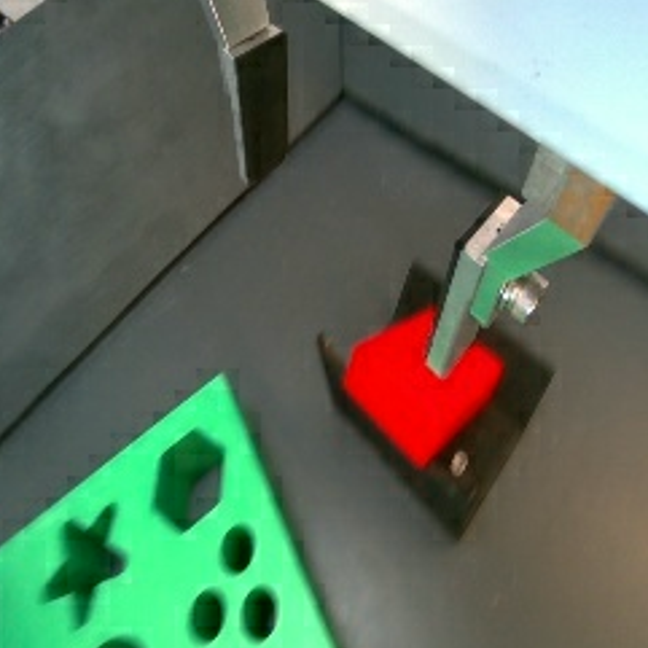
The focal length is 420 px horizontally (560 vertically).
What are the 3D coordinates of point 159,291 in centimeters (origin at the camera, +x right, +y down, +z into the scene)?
(-16.7, -2.5, 42.6)

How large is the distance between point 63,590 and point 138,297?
0.213m

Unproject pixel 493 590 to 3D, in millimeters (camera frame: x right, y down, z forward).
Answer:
(108, 128, 268)

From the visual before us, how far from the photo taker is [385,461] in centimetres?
30.9

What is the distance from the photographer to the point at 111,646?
0.250 meters

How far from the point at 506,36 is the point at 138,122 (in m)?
0.420

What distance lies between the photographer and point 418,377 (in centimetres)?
25.7

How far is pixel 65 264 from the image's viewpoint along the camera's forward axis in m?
0.392

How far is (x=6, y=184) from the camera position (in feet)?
1.217

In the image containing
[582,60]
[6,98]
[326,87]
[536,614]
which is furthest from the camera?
[326,87]

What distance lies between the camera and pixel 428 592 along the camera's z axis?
27.3 centimetres

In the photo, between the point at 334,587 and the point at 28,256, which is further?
the point at 28,256

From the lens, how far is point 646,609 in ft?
0.824

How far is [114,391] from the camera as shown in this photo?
0.383 m

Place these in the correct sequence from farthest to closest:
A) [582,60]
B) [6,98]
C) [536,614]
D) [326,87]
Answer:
[326,87]
[6,98]
[536,614]
[582,60]

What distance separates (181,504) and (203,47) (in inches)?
13.38

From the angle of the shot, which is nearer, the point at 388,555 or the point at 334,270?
the point at 388,555

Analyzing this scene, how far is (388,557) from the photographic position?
0.286m

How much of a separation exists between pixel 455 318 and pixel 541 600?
21.9 cm

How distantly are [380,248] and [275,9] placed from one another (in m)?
0.239

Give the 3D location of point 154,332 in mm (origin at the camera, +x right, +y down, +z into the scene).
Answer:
(-164, 6, 404)

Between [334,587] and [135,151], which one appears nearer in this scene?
[334,587]

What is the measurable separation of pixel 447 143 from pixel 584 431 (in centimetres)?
23.9
